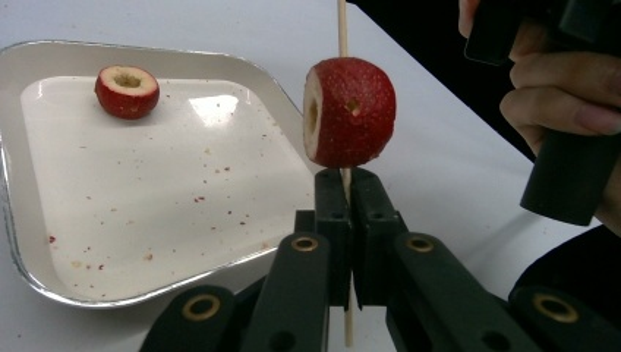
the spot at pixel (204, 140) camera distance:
184 mm
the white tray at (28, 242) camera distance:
106 mm
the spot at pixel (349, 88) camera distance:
72 mm
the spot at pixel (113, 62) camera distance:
185 mm
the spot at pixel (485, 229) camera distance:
251 mm
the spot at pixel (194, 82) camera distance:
217 mm
